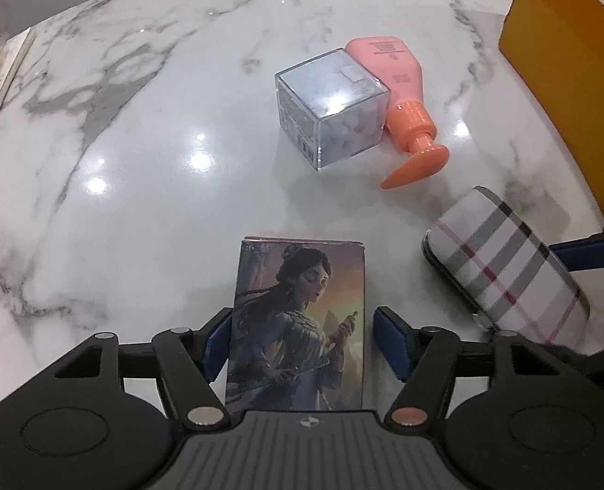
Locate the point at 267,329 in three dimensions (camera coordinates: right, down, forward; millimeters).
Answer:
(-12, 30, 121)

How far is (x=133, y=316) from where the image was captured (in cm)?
16.0

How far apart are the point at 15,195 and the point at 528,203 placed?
1.188 ft

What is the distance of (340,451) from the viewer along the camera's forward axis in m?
0.05

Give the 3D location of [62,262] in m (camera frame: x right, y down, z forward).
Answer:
(-0.143, 0.012, 0.173)

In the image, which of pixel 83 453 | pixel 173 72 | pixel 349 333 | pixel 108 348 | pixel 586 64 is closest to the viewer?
pixel 83 453

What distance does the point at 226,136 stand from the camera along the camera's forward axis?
202mm

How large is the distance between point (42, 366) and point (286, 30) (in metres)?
0.30

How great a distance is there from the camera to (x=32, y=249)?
0.18m

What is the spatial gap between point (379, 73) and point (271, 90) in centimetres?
7.9

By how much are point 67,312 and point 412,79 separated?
0.761 feet

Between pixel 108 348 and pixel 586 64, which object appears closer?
pixel 108 348

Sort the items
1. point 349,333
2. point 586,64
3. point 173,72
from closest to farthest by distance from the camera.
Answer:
point 349,333 → point 586,64 → point 173,72

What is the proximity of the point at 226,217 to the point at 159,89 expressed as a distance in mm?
128

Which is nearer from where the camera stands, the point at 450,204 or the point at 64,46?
the point at 450,204

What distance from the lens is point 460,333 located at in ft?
0.50

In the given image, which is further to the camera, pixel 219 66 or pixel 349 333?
pixel 219 66

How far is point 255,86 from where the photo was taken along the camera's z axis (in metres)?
0.22

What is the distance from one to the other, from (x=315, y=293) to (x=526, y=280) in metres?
0.10

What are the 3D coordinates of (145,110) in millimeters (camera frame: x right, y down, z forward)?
(-112, -94, 216)

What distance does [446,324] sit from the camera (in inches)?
6.12

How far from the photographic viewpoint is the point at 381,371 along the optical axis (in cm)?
14.4

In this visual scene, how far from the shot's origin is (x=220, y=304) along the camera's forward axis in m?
0.16
